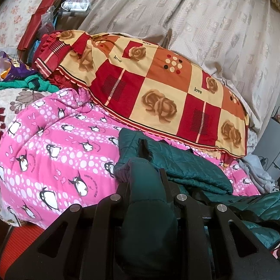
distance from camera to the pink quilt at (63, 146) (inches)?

About 13.4 in.

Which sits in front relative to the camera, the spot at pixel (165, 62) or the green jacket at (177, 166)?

The green jacket at (177, 166).

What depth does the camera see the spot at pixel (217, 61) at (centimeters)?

About 81.7 cm.

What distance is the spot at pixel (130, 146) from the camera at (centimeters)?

About 37.9 cm.

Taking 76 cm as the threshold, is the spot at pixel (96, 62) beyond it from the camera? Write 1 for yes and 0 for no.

0

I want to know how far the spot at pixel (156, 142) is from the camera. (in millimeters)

About 404 mm.

